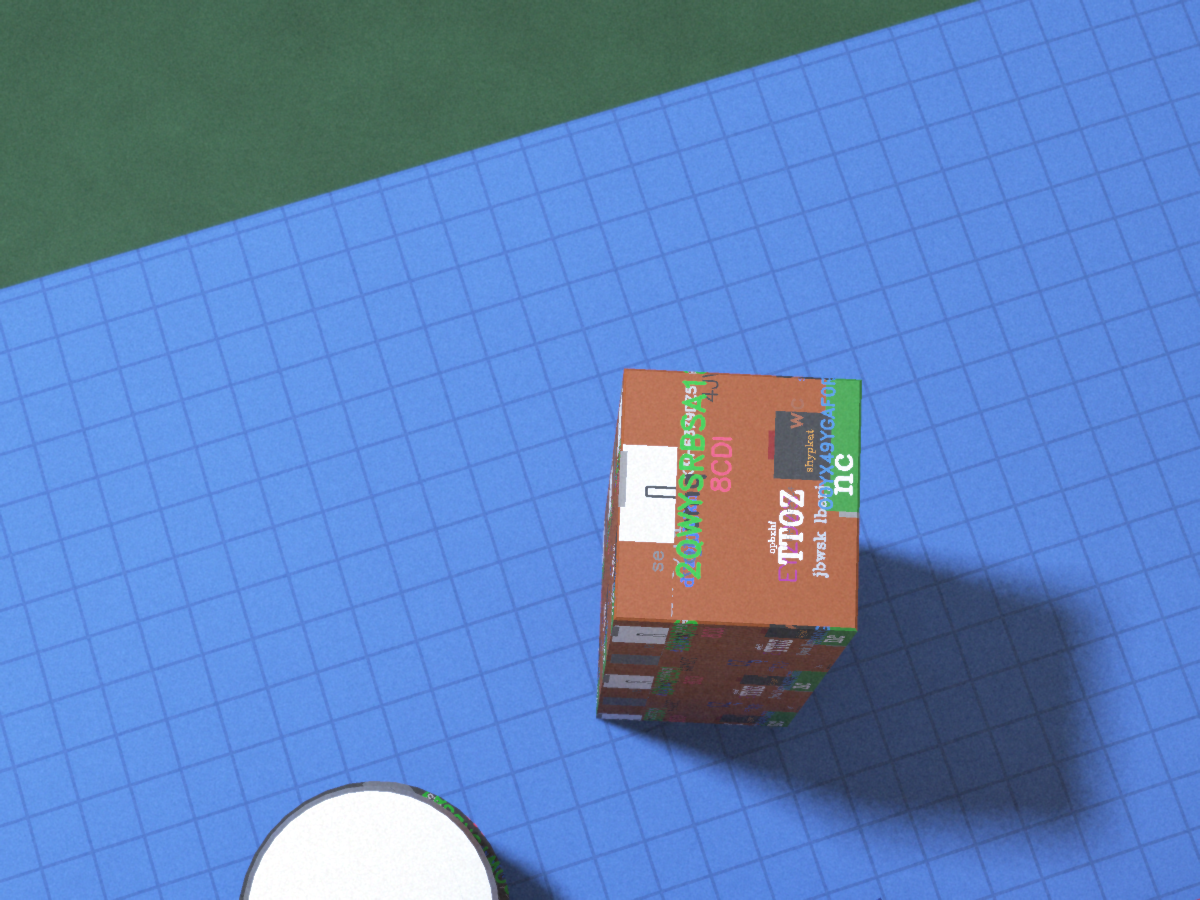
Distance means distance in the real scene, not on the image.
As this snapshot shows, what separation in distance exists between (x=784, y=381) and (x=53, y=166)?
3.963 ft

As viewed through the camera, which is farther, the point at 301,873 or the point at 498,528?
the point at 498,528

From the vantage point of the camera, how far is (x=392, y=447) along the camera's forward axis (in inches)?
37.25

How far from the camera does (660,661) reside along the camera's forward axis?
0.79 m

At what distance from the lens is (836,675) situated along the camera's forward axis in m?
0.93

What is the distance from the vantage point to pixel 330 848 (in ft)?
2.68

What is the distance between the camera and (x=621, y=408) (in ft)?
2.46

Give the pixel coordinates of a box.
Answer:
(728, 545)

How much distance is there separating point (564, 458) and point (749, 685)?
149 mm

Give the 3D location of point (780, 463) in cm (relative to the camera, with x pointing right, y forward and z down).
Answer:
(5.2, 73.6, 0.4)

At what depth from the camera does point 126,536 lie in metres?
0.94

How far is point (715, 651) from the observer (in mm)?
770

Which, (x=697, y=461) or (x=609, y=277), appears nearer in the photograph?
(x=697, y=461)

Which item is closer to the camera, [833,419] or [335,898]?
[833,419]

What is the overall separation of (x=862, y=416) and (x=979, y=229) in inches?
3.41

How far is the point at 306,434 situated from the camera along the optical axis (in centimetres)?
94.7

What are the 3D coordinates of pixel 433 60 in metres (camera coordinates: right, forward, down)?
(-0.121, 1.876, -0.284)

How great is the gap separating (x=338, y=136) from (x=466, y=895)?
1119 millimetres
